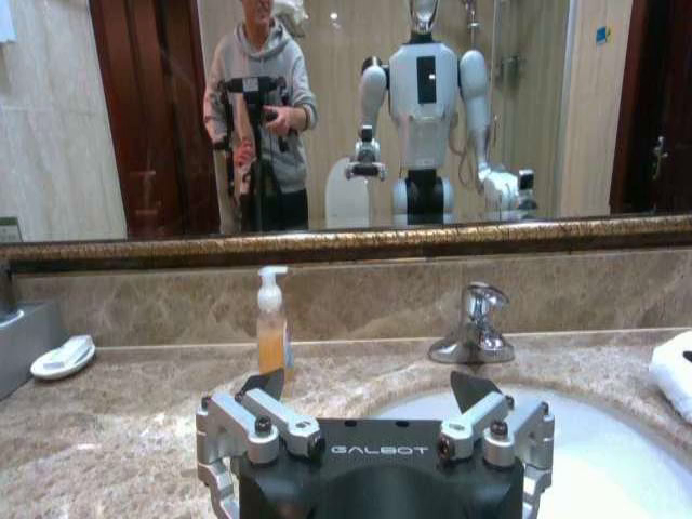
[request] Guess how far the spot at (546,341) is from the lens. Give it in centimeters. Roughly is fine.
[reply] I'd estimate 57 cm.
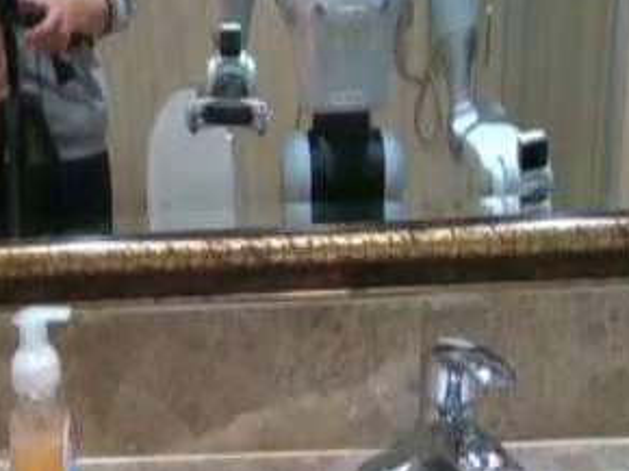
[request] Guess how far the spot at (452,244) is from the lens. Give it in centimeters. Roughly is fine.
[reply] I'd estimate 58 cm.
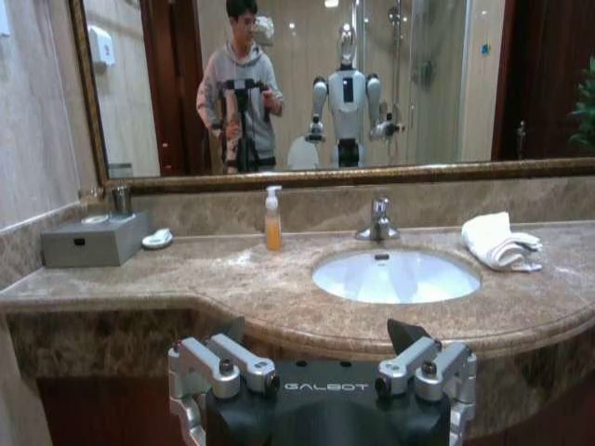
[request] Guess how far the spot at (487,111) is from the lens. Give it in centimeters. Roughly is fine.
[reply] I'd estimate 200 cm.
